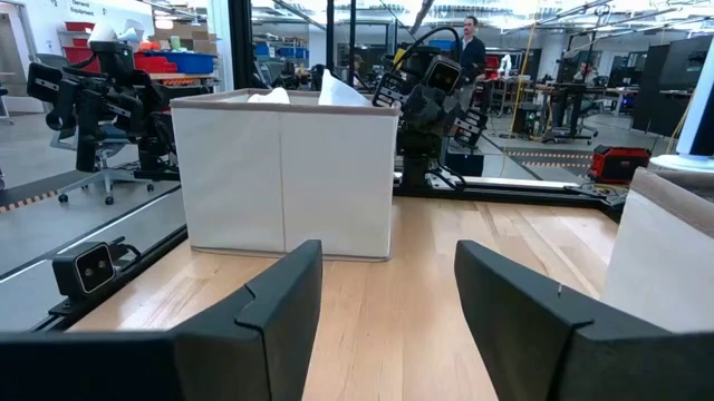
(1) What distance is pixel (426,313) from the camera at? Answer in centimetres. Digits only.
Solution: 41.6
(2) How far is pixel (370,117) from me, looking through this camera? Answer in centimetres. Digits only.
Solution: 44.3
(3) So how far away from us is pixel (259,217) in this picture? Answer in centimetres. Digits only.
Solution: 50.7
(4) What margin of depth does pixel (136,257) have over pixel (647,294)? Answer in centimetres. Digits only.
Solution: 34.0
